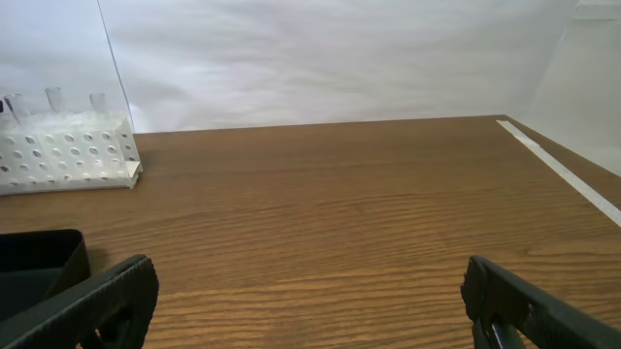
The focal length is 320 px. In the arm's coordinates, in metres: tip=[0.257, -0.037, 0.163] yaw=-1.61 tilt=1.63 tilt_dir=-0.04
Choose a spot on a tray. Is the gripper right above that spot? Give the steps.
Tray: pixel (40, 257)
Going straight down, the gripper lands: below the image
Gap right in the image ~ -0.272 m
Gap up in the image ~ 0.135 m
Image right, in the arm's axes = (cos(yaw), sin(yaw)) = (cos(-1.61), sin(-1.61)) = (-0.039, -0.999)
Image up, in the arm's axes = (-sin(yaw), cos(yaw)) = (0.999, -0.039)
Move = gap right * image right + gap up * image up = -0.272 * (-0.039, -0.999) + 0.135 * (0.999, -0.039) = (0.145, 0.266) m
New position = tip + move = (0.257, -0.037) + (0.145, 0.266) = (0.402, 0.229) m
Length of the move = sqrt(0.145**2 + 0.266**2) = 0.303 m
Lined up (within 0.02 m)? 0.303 >= 0.02, so no
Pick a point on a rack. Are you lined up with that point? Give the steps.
Rack: pixel (67, 150)
Going straight down, the gripper lands: below the image
Gap right in the image ~ -0.328 m
Gap up in the image ~ 0.271 m
Image right, in the arm's axes = (cos(yaw), sin(yaw)) = (cos(-1.61), sin(-1.61)) = (-0.039, -0.999)
Image up, in the arm's axes = (-sin(yaw), cos(yaw)) = (0.999, -0.039)
Move = gap right * image right + gap up * image up = -0.328 * (-0.039, -0.999) + 0.271 * (0.999, -0.039) = (0.284, 0.317) m
New position = tip + move = (0.257, -0.037) + (0.284, 0.317) = (0.541, 0.280) m
Length of the move = sqrt(0.284**2 + 0.317**2) = 0.426 m
Lined up (within 0.02 m)? 0.426 >= 0.02, so no
